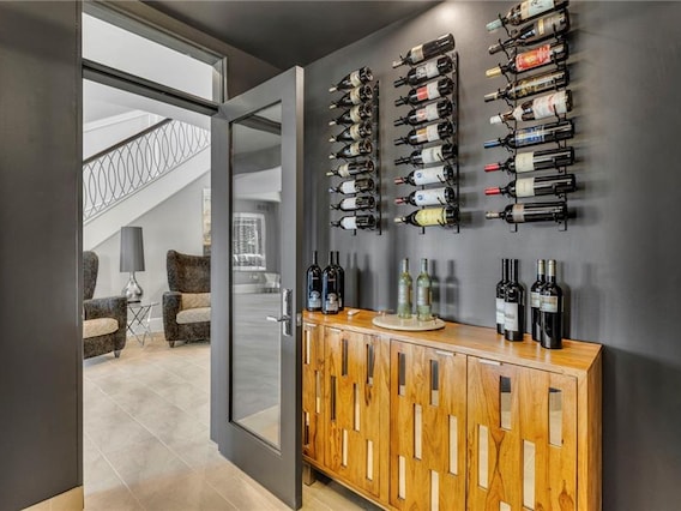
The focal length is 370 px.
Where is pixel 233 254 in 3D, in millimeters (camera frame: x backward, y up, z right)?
(-2373, 4, -683)

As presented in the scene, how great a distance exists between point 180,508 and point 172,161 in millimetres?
5363

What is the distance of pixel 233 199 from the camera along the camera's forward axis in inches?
94.0

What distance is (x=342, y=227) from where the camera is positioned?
103 inches

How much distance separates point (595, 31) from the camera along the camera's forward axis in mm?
1627

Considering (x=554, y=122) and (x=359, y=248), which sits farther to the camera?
(x=359, y=248)

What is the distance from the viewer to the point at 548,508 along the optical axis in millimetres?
1316

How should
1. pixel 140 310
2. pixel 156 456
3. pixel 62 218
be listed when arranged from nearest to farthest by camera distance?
pixel 62 218
pixel 156 456
pixel 140 310

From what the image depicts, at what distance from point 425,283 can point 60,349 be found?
1892 mm

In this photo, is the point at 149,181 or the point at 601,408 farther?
the point at 149,181

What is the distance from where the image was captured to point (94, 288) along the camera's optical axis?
493cm

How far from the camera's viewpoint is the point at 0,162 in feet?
5.52

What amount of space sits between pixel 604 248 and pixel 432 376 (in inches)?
36.0

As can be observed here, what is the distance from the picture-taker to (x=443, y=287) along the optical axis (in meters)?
2.11

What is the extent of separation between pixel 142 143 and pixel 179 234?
1.53 metres

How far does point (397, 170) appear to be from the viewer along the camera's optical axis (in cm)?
236

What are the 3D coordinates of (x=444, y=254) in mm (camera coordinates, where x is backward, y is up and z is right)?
(-2111, 3, 588)

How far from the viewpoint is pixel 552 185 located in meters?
1.66

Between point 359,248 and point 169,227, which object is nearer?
point 359,248

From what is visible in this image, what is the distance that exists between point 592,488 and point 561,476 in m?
0.16

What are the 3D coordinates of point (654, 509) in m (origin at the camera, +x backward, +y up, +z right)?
(-1.46, -0.99, 1.23)

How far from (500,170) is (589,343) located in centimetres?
89

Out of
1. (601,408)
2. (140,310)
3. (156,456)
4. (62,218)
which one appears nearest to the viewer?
(601,408)
